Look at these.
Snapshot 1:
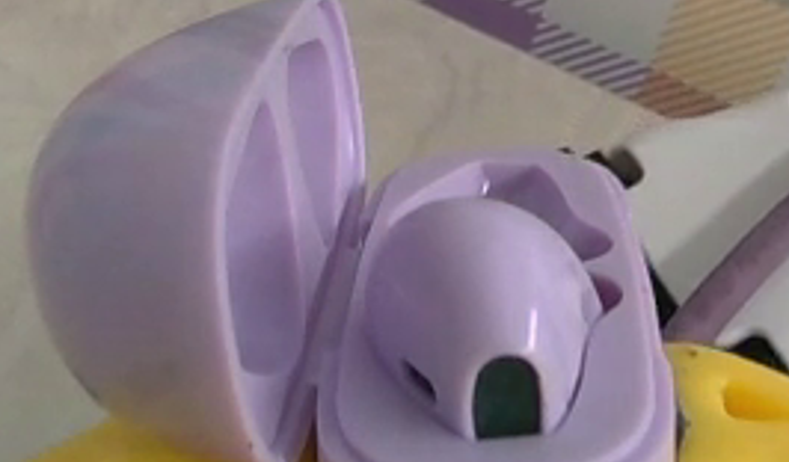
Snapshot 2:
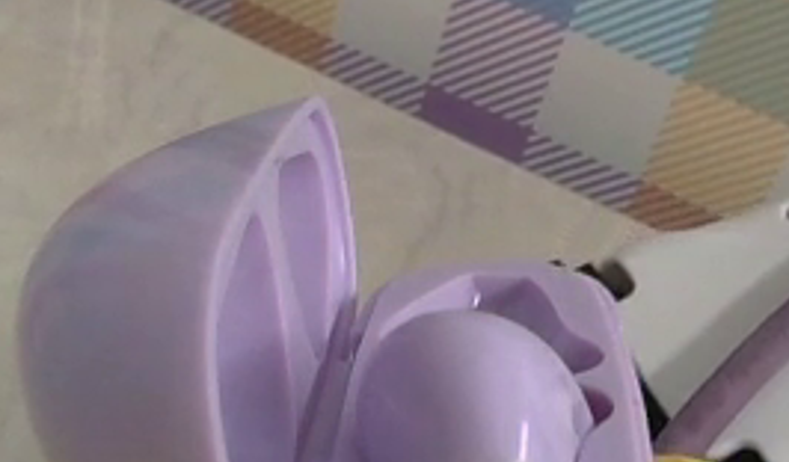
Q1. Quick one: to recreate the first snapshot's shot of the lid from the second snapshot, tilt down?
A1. Yes

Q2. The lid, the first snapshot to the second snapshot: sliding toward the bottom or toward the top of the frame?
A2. Toward the bottom

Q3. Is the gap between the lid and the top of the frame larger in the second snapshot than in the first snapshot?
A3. Yes

